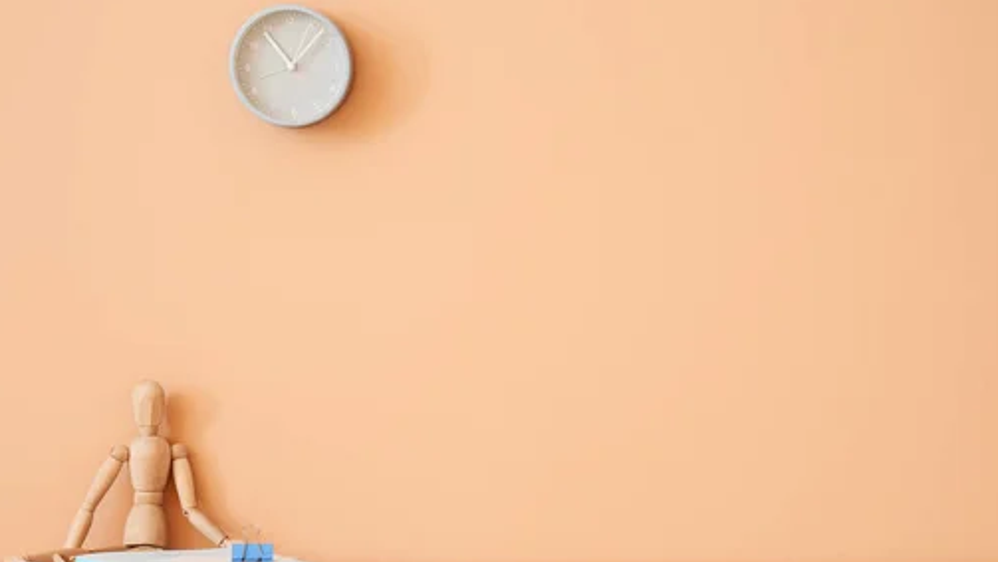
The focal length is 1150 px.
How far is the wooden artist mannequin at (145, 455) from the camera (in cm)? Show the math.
Endpoints: (145, 381), (145, 546)
Physical size ~ 23.5 cm
Apparent size = 546 - 381 = 165 px
Depth = focal length * physical size / apparent size = 1150 * 23.5 / 165 = 163.8 cm
